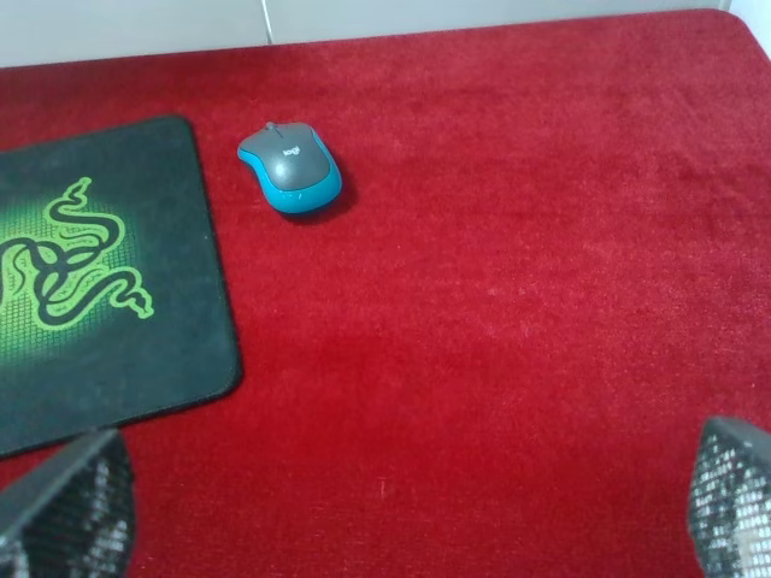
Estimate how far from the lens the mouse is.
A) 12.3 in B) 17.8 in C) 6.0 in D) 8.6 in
B) 17.8 in
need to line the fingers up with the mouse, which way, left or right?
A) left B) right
A) left
